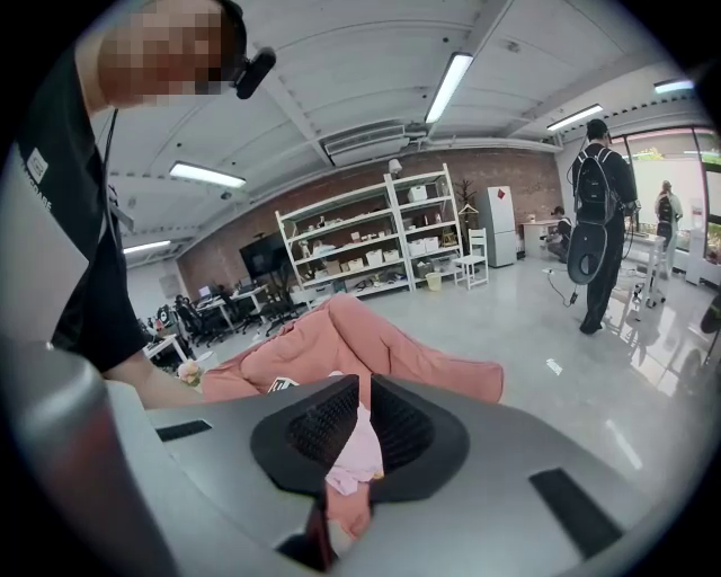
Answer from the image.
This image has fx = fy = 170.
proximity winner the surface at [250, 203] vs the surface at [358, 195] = the surface at [358, 195]
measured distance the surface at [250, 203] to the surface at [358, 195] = 2.62 m
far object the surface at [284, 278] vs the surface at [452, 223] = the surface at [284, 278]
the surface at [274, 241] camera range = 3.37 m
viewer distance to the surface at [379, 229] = 3.36 m
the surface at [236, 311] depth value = 3.62 m
